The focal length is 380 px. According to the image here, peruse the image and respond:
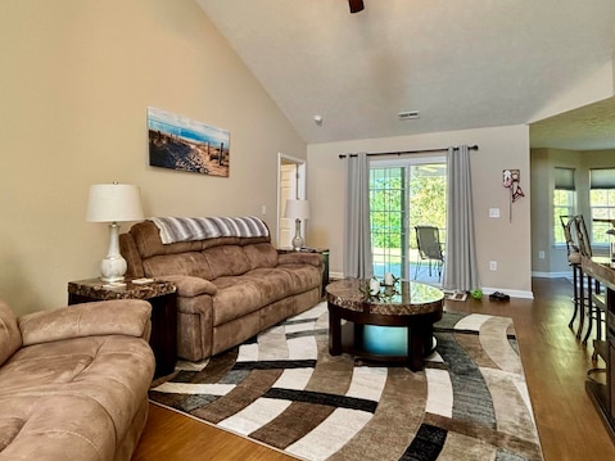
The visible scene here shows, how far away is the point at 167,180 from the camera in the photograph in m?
3.73

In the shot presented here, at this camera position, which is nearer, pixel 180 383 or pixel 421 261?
pixel 180 383

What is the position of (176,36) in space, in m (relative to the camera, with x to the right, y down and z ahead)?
(-1.33, -1.97, 3.67)

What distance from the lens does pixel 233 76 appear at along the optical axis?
14.8 feet

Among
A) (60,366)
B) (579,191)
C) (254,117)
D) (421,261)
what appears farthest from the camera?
(579,191)

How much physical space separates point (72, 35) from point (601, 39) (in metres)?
4.69

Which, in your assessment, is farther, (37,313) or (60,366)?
(37,313)

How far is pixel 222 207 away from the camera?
4513 mm

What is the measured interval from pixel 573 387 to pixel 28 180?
12.6 ft

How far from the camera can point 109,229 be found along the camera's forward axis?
2912mm

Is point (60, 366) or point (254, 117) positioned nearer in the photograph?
point (60, 366)

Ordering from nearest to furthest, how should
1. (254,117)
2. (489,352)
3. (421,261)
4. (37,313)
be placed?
(37,313) → (489,352) → (254,117) → (421,261)

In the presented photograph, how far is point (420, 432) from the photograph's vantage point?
6.54ft

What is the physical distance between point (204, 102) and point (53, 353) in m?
3.06

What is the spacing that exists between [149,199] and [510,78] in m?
4.14

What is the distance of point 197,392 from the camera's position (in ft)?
7.87

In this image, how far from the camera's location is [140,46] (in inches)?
129

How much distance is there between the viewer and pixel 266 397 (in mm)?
2328

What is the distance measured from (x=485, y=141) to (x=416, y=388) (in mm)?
3990

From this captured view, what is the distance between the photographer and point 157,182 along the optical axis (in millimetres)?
3611

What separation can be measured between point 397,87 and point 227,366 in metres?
3.78

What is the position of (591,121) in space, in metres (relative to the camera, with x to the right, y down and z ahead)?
(3.63, -1.41, 4.73)

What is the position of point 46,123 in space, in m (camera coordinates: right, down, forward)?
(-1.85, -0.76, 2.62)
